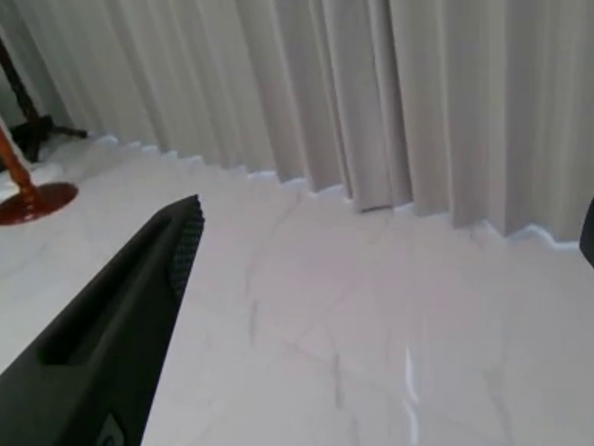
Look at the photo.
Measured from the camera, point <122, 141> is 3.0 meters away.
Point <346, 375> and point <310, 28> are 1.2 meters apart.
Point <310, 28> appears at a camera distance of 1.8 meters.
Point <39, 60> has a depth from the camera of 3.1 meters.
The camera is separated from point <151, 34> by 2.3 meters.
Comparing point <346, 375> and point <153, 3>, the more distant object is point <153, 3>.
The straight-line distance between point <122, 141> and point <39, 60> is 0.7 meters.
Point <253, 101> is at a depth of 2.1 meters.
